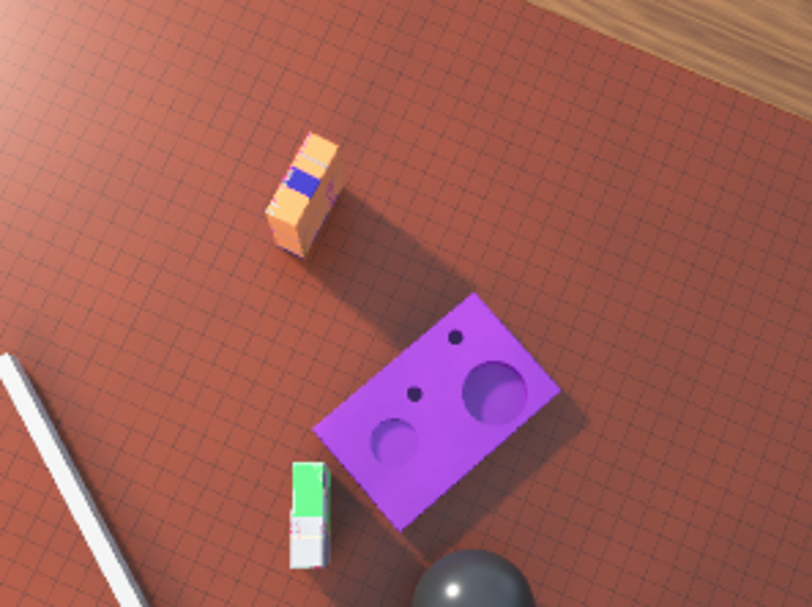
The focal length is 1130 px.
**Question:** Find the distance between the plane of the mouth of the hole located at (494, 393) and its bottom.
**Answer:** about 1 centimetre

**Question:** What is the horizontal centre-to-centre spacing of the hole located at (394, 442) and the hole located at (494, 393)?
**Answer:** about 6 centimetres

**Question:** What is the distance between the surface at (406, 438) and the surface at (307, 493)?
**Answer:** about 8 centimetres

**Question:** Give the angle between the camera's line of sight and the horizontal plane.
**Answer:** about 78 deg

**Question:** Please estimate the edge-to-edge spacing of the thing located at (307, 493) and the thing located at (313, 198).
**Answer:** about 13 centimetres

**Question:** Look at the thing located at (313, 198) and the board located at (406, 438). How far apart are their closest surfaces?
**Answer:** about 8 centimetres

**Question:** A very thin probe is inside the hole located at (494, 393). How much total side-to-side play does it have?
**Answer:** about 4 centimetres

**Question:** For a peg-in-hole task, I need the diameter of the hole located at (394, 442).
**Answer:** about 3 centimetres

